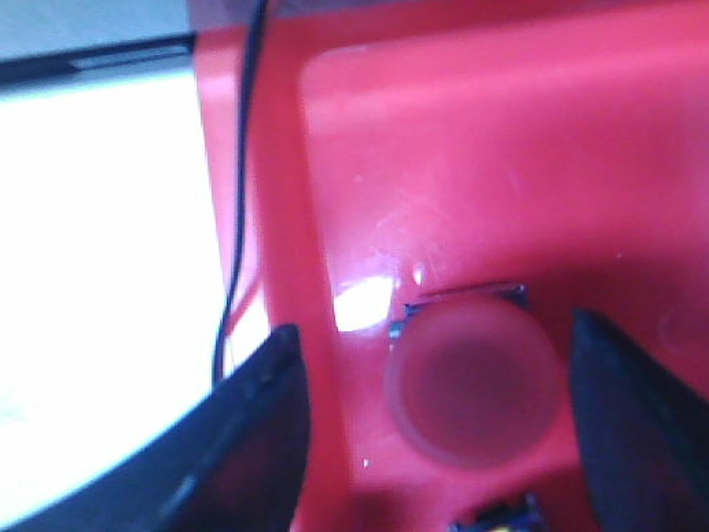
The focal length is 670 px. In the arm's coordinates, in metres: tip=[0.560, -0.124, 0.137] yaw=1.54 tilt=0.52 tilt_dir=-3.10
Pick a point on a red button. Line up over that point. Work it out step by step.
Red button: pixel (470, 374)
Spot straight below the gripper: (452, 358)
Gap right in the picture ≈ 0.004 m
Gap up in the picture ≈ -0.003 m
Picture right, in the arm's axes = (cos(yaw), sin(yaw)) = (cos(1.54), sin(1.54)) = (0.031, 1.000)
Picture up, in the arm's axes = (-sin(yaw), cos(yaw)) = (-1.000, 0.031)
Move = gap right × picture right + gap up × picture up = 0.004 × (0.031, 1.000) + (-0.003) × (-1.000, 0.031) = (0.003, 0.004) m
Target = tip + move = (0.560, -0.124) + (0.003, 0.004) = (0.563, -0.120) m
Length of the move = √(0.003² + 0.004²) = 0.005 m
Lined up before the move (within 0.02 m)? 0.005 < 0.02, so yes
